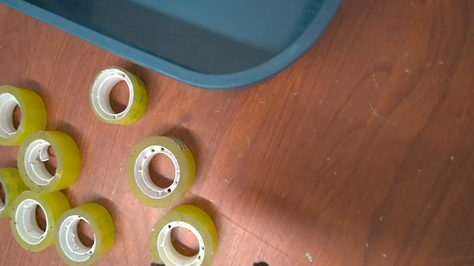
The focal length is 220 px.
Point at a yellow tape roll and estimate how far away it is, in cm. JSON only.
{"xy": [41, 182], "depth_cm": 18.2}
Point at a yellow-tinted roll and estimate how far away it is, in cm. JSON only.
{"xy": [8, 96], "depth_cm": 18.7}
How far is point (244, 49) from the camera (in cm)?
15.2
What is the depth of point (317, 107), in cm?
14.6
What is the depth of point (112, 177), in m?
0.184
